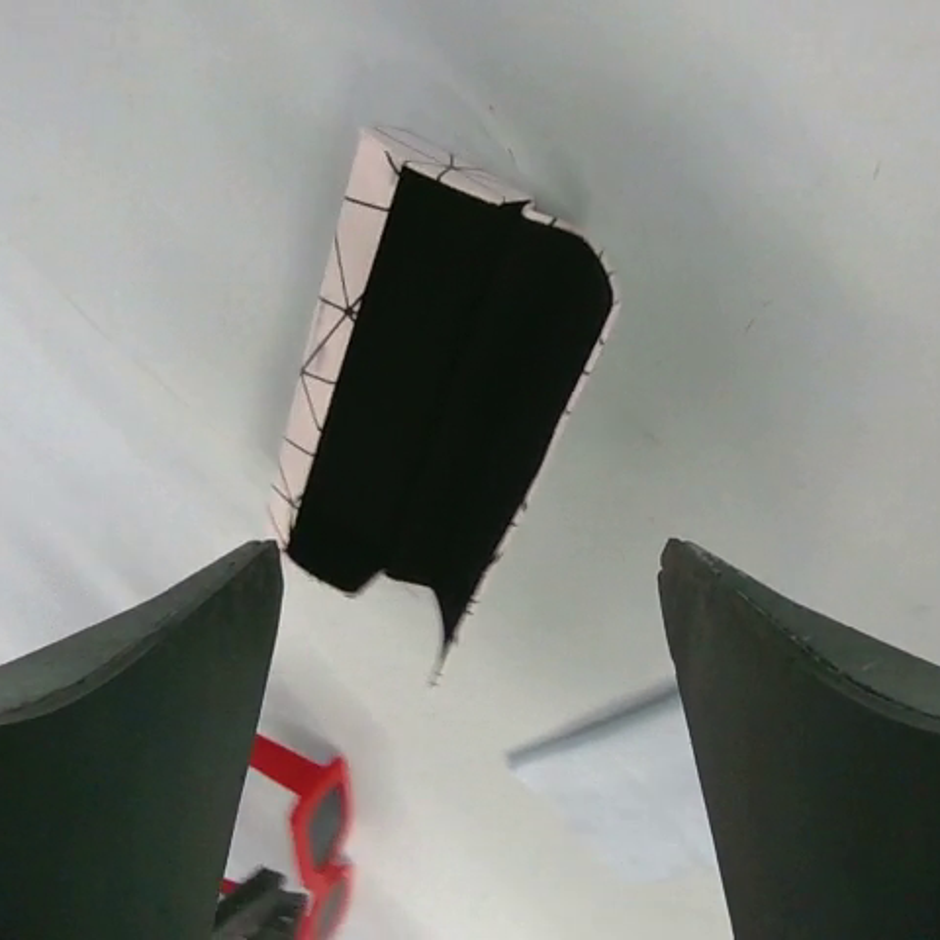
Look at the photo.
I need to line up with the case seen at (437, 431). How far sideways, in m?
That's 0.012 metres left.
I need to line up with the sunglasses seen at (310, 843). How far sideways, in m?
That's 0.081 metres left.
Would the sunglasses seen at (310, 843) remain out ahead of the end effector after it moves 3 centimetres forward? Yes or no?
No
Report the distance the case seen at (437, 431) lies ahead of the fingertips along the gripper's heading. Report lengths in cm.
About 10.0 centimetres.
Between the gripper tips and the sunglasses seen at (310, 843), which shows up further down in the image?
In the image, the sunglasses seen at (310, 843) appears further down.
